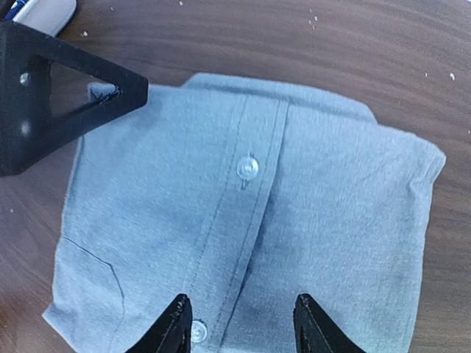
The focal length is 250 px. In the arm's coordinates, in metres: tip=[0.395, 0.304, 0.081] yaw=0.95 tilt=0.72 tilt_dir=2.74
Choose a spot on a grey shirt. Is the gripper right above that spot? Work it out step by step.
Grey shirt: pixel (243, 195)
Where the gripper would land: (253, 295)
Gap right in the picture ≈ -0.005 m
Gap up in the picture ≈ 0.053 m
Picture right, in the arm's axes = (cos(yaw), sin(yaw)) = (cos(0.95), sin(0.95)) = (0.582, 0.813)
Picture up, in the arm's axes = (-sin(yaw), cos(yaw)) = (-0.813, 0.582)
Move = gap right × picture right + gap up × picture up = -0.005 × (0.582, 0.813) + 0.053 × (-0.813, 0.582) = (-0.046, 0.027) m
New position = tip + move = (0.395, 0.304) + (-0.046, 0.027) = (0.349, 0.331) m
Distance to move = √((-0.046)² + 0.027²) = 0.053 m
Lined up (within 0.02 m)? 0.053 ≥ 0.02, so no
